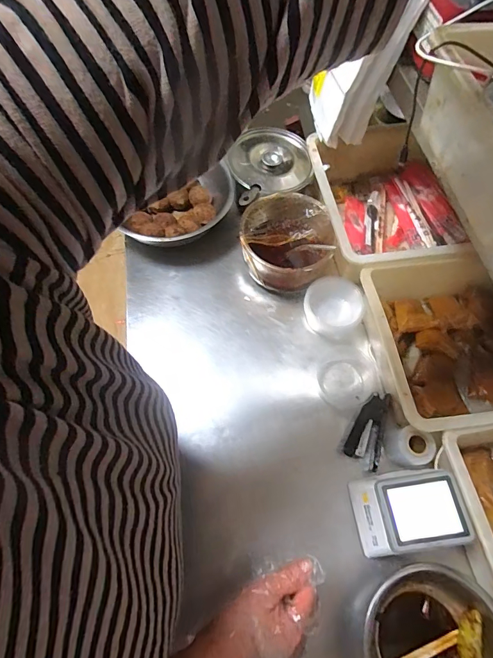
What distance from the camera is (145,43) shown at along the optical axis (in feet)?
0.479

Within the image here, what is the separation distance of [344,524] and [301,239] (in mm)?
491

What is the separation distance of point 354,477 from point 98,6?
0.640 m

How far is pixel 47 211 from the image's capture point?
170 mm

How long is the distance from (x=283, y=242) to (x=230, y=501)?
46.6cm

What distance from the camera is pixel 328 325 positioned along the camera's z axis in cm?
69.5

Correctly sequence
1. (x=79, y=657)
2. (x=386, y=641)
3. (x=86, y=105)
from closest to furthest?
(x=86, y=105)
(x=79, y=657)
(x=386, y=641)

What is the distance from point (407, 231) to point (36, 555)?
0.799 metres

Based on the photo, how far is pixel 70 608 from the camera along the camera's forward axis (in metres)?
0.224

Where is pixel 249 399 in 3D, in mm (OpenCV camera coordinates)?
(5, 117, 661)

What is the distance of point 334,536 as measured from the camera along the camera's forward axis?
23.74 inches

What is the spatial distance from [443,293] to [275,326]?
0.317 m

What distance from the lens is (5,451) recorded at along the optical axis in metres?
0.194

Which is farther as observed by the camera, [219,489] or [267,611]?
[219,489]

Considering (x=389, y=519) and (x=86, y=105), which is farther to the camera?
(x=389, y=519)

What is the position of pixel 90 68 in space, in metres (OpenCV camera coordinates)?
(-0.060, -0.100, 0.143)

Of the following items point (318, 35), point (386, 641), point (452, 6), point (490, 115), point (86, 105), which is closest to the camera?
point (86, 105)

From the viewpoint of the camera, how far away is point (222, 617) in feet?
1.300

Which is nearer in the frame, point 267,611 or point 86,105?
point 86,105

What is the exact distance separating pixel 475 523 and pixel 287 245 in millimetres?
516

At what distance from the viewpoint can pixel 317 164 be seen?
732 mm

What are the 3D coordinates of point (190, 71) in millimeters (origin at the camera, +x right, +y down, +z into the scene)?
(-24, -110, 159)

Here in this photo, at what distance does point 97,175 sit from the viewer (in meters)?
0.178
